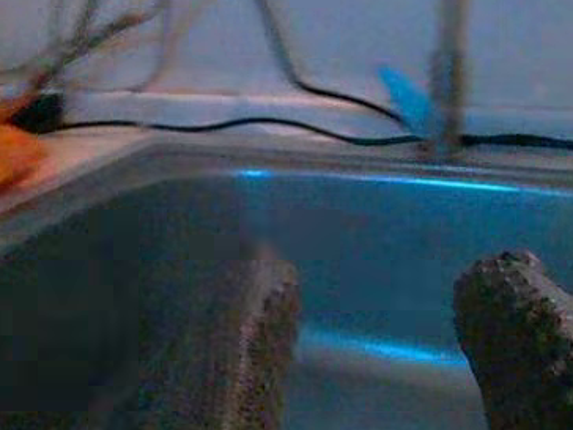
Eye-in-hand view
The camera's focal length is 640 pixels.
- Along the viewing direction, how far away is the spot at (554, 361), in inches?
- That's 2.8 in.
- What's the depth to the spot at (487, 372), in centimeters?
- Close to 9.2 cm.
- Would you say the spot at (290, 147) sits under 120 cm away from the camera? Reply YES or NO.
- YES.
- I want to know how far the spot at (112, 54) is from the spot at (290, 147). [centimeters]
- It's about 20.4 cm.
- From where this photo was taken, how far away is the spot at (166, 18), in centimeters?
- Depth: 59.6 cm.
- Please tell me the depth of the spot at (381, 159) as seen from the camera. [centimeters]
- Approximately 52.8 cm.
